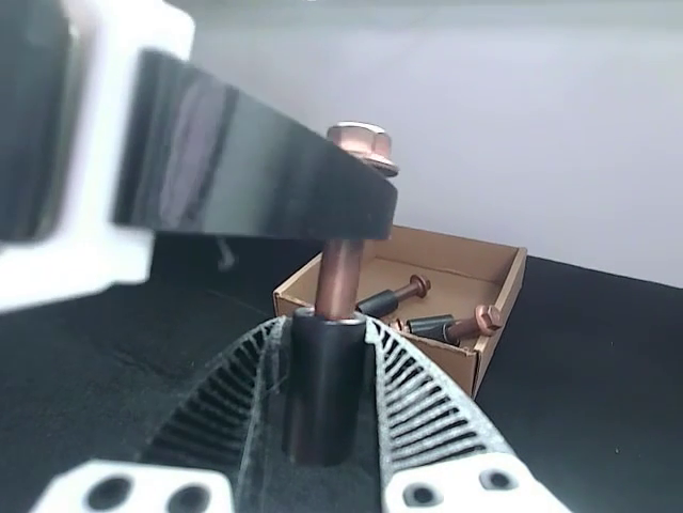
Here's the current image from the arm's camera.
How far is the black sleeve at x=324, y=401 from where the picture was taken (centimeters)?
11.8 cm
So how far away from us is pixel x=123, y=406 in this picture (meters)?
0.297 m
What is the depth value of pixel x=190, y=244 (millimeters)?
498 mm
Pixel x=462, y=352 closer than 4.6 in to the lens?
nope
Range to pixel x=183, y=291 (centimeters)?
41.6 cm
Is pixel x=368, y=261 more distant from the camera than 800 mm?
nope
